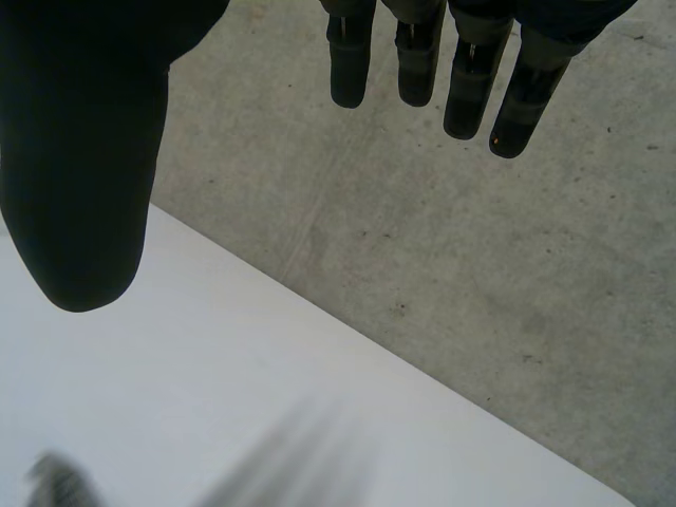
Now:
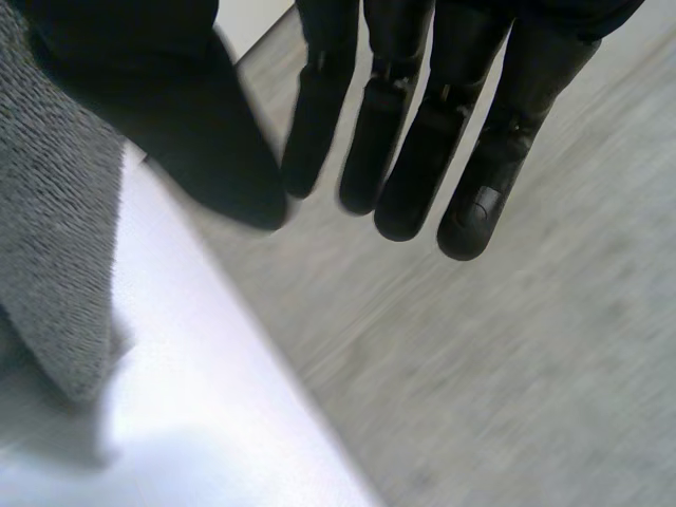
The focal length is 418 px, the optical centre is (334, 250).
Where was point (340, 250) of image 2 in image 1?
[271, 159]
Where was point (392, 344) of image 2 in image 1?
[341, 218]
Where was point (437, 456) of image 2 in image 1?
[404, 287]
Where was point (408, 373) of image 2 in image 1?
[361, 235]
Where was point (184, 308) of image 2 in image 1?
[160, 253]
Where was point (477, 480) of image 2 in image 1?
[438, 291]
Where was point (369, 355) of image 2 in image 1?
[326, 234]
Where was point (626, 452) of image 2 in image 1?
[534, 225]
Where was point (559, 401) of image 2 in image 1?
[478, 209]
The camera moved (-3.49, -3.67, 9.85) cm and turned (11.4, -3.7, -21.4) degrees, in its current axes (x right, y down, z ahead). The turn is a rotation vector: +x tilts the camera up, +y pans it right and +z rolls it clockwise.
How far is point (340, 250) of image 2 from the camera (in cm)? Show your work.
Match in image 1: (271, 159)
Lens distortion: small
With the camera's turn undone = (271, 159) rotated by (-11.4, 3.7, 21.4) degrees = (320, 231)
Shift in x = 320 - 340 = -20 px
Pixels from centre = 320 - 334 = -14 px
Depth = (focal length * move right - pixels from centre * move ahead) / shift = (418 * (-3.49) - (-14) * 9.85) / (-20) = (-1458.82 - (-137.9)) / (-20) = -1320.92 / (-20) = 66.0 cm
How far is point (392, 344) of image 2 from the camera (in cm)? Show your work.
Match in image 1: (341, 218)
Lens distortion: small
With the camera's turn undone = (341, 218) rotated by (-11.4, 3.7, 21.4) degrees = (363, 309)
Shift in y = 309 - 344 = -35 px
Pixels from centre = 309 - 250 = 59 px
Depth = (focal length * move down - pixels from centre * move ahead) / shift = (418 * (-3.67) - 59 * 9.85) / (-35) = (-1534.06 - 581.15) / (-35) = -2115.21 / (-35) = 60.4 cm
